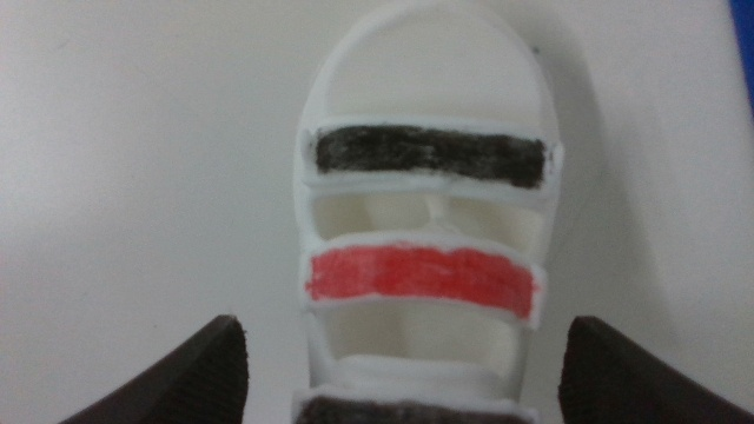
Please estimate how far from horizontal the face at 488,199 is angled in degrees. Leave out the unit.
11
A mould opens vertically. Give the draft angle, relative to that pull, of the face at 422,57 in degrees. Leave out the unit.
46
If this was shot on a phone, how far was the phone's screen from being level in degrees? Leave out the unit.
15
